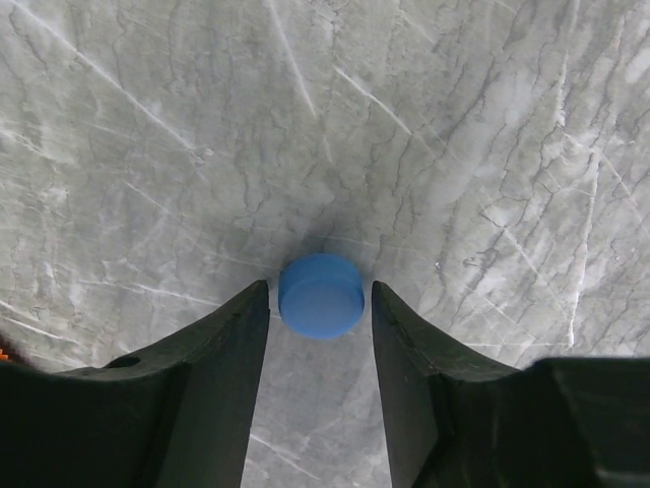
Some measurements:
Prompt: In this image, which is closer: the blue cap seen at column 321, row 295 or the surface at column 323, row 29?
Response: The surface at column 323, row 29.

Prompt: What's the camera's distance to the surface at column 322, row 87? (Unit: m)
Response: Approx. 0.120 m.

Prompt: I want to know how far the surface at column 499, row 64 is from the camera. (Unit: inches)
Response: Approx. 4.7 in.

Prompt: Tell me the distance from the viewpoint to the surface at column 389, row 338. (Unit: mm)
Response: Approx. 100 mm.

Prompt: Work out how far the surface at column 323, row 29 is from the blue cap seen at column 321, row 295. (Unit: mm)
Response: Approx. 82 mm.

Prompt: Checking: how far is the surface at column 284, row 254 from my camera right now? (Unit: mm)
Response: Approx. 148 mm.

